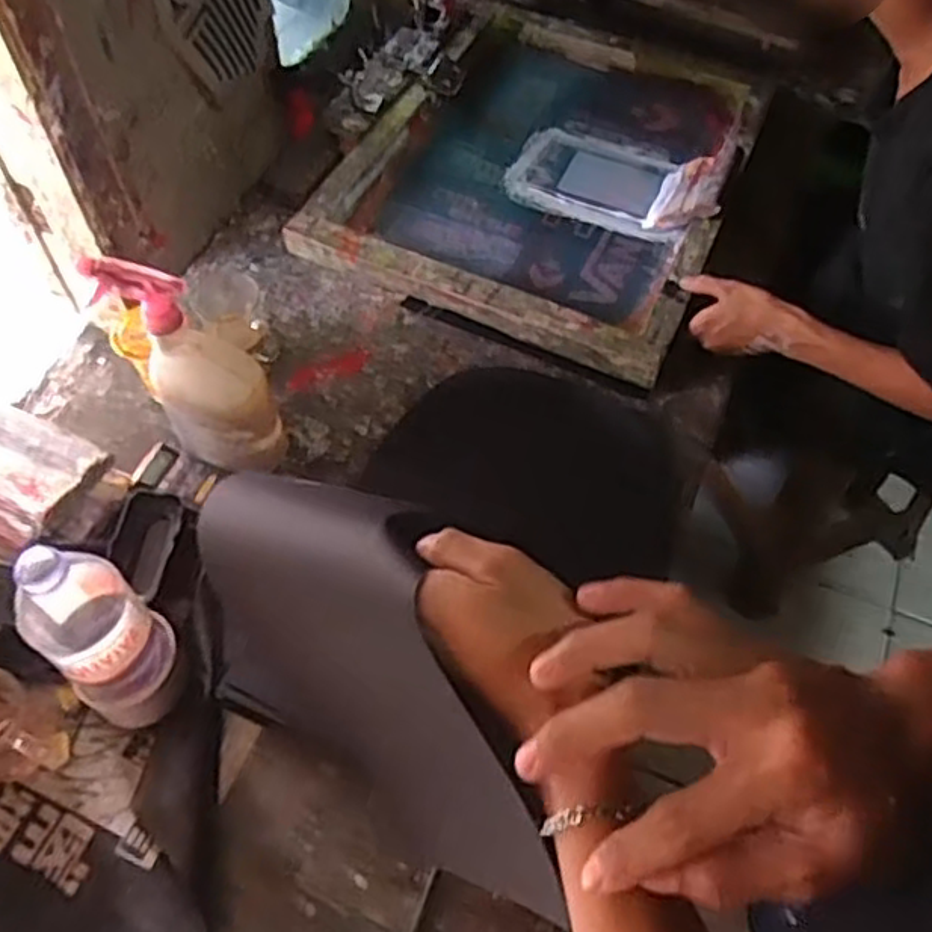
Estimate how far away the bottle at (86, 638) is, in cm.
67.6
